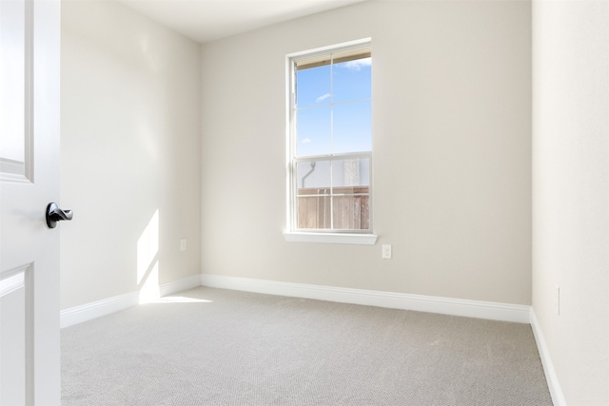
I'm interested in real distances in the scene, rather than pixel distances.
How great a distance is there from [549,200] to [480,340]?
0.99m

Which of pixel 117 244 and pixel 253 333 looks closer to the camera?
pixel 253 333

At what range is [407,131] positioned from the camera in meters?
3.00

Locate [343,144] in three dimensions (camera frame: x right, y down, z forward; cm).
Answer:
(36, -53, 333)

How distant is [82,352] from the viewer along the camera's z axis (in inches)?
85.3

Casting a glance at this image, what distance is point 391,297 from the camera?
304 centimetres

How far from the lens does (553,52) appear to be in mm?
1726

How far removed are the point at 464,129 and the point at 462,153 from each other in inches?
7.1

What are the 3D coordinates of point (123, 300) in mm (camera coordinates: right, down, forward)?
(-1520, 822, 3109)

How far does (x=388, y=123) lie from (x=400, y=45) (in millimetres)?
635

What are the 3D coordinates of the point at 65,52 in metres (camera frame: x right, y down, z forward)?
(-1.72, -1.08, 2.67)

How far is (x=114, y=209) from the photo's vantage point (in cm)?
305

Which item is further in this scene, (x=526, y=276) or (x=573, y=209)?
(x=526, y=276)

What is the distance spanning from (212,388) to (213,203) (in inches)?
94.3

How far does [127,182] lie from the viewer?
3.17m

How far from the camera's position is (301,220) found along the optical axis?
11.6 ft

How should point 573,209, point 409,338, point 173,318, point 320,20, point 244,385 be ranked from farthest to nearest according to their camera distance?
point 320,20
point 173,318
point 409,338
point 244,385
point 573,209

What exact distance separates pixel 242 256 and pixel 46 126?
298cm

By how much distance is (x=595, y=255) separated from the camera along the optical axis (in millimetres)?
1014

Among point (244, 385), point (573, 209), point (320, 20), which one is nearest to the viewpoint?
point (573, 209)

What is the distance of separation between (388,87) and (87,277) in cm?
282

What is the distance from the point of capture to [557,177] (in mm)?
1629

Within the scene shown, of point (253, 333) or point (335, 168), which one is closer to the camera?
point (253, 333)
